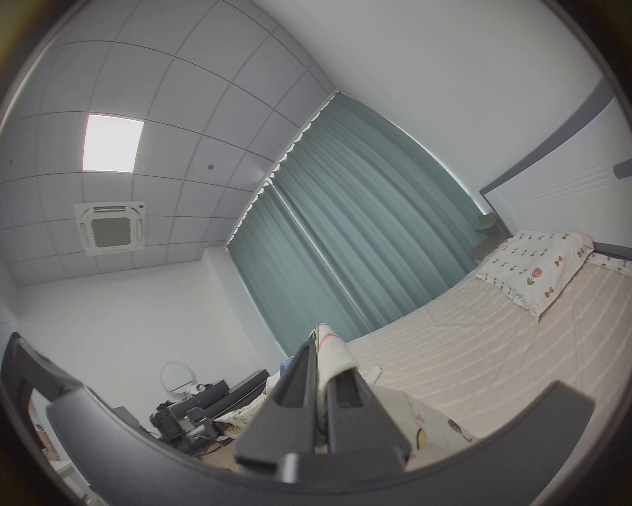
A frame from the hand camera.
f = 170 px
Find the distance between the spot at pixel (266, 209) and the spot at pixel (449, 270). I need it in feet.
Roughly 8.2 ft
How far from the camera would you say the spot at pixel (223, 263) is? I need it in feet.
Roughly 9.8 ft
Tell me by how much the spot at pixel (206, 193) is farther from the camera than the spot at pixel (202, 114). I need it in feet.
Roughly 2.8 ft
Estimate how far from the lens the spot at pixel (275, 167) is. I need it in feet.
Roughly 7.8 ft
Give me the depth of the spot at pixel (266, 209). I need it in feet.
Roughly 8.4 ft
